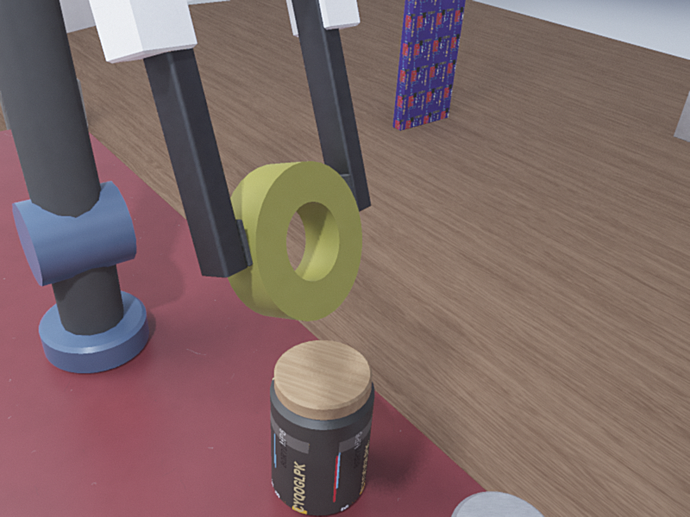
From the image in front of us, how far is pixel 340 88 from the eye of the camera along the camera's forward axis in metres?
0.270

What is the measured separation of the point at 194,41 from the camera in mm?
208

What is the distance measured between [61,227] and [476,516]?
441 millimetres

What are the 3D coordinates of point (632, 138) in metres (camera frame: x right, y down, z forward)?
(1.346, -0.563, 3.009)

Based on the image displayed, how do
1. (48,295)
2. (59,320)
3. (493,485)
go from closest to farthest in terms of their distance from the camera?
(59,320) < (48,295) < (493,485)

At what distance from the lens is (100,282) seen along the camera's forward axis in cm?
64.3

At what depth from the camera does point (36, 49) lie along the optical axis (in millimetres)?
532

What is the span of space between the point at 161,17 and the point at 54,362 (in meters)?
0.559

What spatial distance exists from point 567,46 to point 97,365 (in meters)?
4.359

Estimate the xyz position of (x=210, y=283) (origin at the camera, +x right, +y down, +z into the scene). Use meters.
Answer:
(-0.170, 0.031, 0.814)

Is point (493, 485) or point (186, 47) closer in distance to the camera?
point (186, 47)

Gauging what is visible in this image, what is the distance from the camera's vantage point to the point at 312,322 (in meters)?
1.757

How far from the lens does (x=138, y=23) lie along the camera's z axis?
19.2cm

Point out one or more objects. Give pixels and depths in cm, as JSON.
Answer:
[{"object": "jar", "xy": [320, 426], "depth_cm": 48.1}]

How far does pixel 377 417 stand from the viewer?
641mm

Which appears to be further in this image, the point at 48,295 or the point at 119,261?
the point at 48,295

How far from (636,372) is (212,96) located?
2346mm

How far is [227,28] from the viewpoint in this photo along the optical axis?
4264mm
